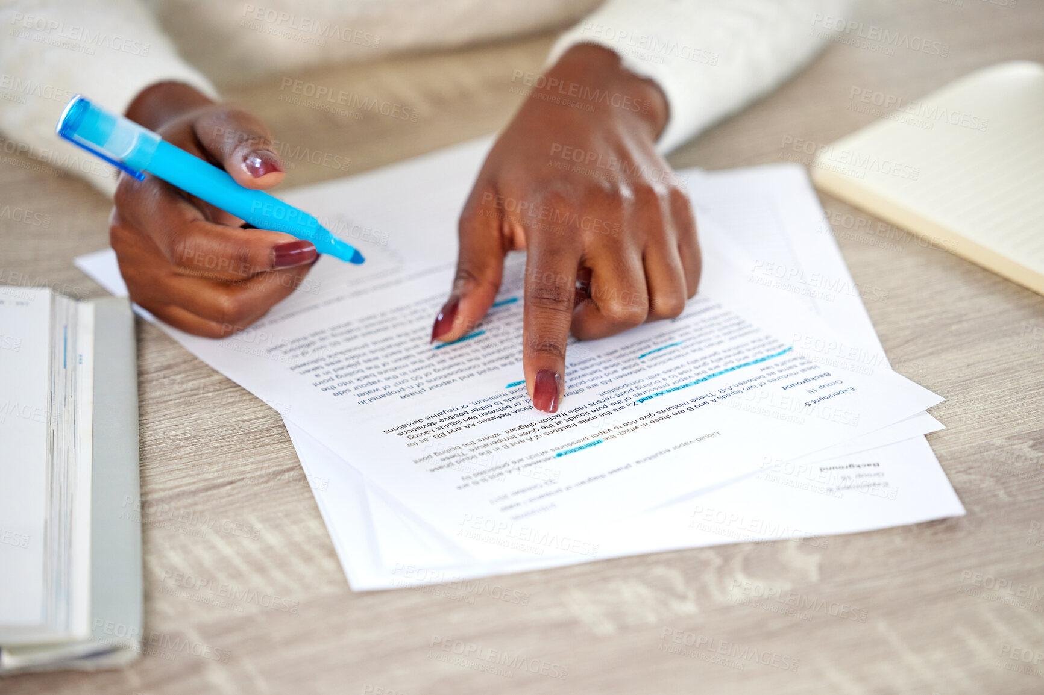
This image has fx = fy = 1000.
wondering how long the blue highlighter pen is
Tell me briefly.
About 13.5 cm, I think.
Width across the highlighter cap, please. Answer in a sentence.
I'd put it at 1.8 cm.
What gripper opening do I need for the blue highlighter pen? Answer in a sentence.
It measures about 1.4 cm.
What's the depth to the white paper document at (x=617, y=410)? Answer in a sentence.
It's about 38.7 cm away.
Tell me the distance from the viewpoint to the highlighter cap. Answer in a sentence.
Its depth is about 38.5 cm.
